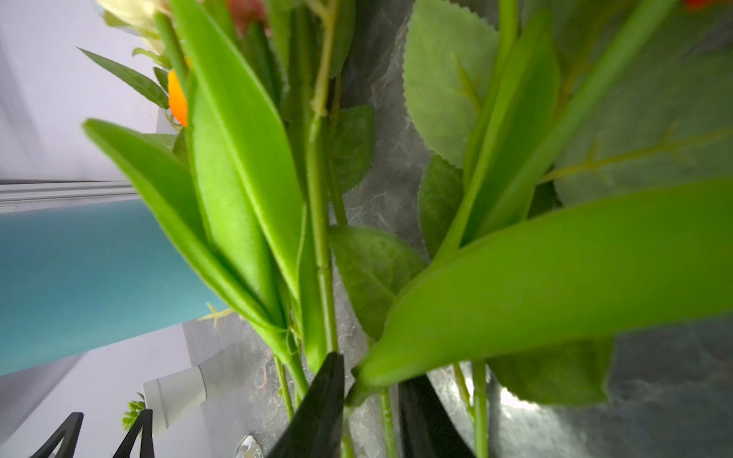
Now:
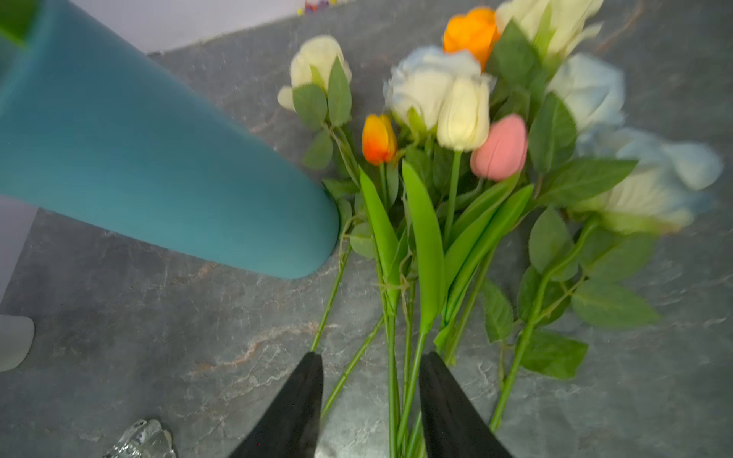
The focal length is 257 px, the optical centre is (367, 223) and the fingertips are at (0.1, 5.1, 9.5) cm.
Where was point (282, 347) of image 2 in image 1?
[276, 367]
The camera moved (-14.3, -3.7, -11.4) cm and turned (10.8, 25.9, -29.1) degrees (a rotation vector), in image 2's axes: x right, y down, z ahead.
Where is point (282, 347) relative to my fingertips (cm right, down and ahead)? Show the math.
Same point in image 1: (276, 367)
Lens distortion: small
Without the rotation = (276, 367) rotated by (-10.8, -25.9, 29.1) degrees = (-54, 380)
Shift in x = -54 - 282 = -336 px
Pixels from centre = -54 - 367 = -421 px
Depth = (focal length * move right - pixels from centre * move ahead) / shift = (257 * (-14.3) - (-421) * (-11.4)) / (-336) = (-3675.1 - 4799.4) / (-336) = -8474.5 / (-336) = 25.2 cm
Right of the camera ~ -8.3 cm
Down from the camera ~ 11.4 cm
From the fingertips = (right, down, depth) - fingertips = (-8.3, 11.4, 25.2) - (0.1, 5.1, 9.5) = (-8.4, 6.3, 15.7) cm
If I closed now, would that point be between the fingertips? no
